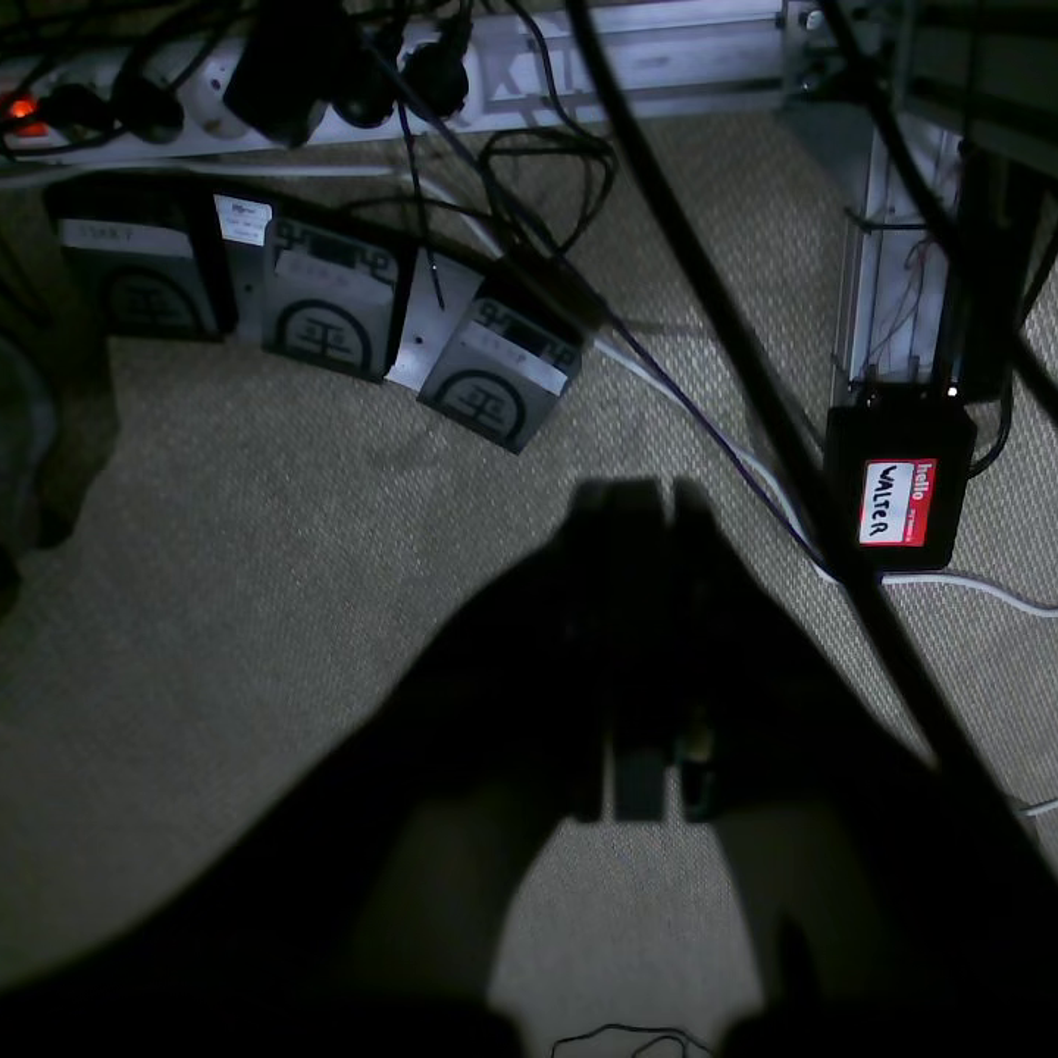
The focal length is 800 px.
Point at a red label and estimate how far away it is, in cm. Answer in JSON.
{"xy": [898, 492], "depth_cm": 58.2}
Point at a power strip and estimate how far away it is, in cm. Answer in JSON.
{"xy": [113, 88], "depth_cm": 42.4}
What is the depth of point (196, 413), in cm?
61.9
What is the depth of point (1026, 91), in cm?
28.9
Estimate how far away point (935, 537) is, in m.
0.597
